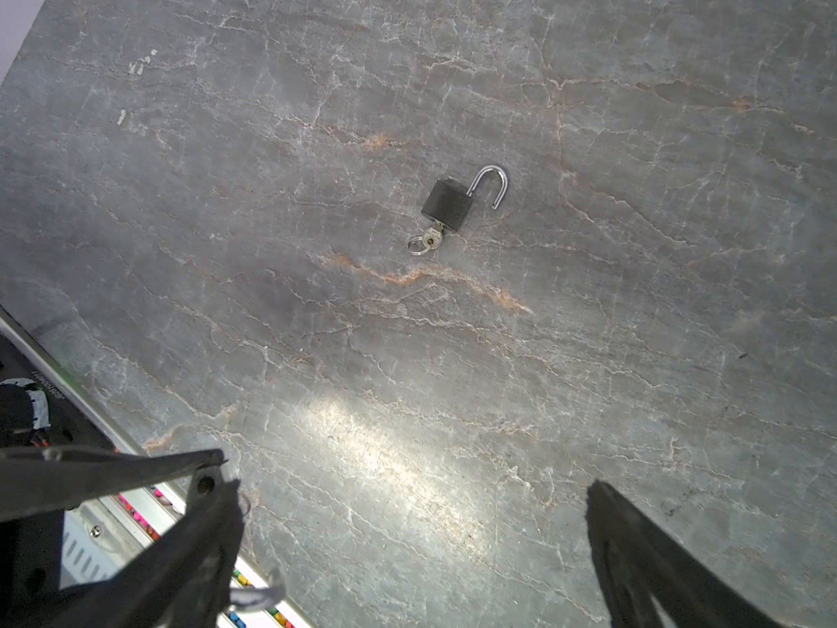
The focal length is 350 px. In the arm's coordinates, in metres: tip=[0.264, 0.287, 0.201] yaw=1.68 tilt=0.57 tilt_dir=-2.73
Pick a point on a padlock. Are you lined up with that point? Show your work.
Padlock: pixel (447, 205)
Spot straight below the gripper: (454, 389)
Error right in the image ≈ -0.003 m
Error up in the image ≈ 0.135 m
Image right, in the arm's axes = (cos(yaw), sin(yaw)) = (cos(1.68), sin(1.68)) = (-0.109, 0.994)
Image up, in the arm's axes = (-sin(yaw), cos(yaw)) = (-0.994, -0.109)
Move = error right × image right + error up × image up = -0.003 × (-0.109, 0.994) + 0.135 × (-0.994, -0.109) = (-0.134, -0.018) m
Target = tip + move = (0.264, 0.287) + (-0.134, -0.018) = (0.130, 0.269) m
Distance to move = √((-0.134)² + (-0.018)²) = 0.135 m
Lined up (within 0.02 m)? 0.135 ≥ 0.02, so no
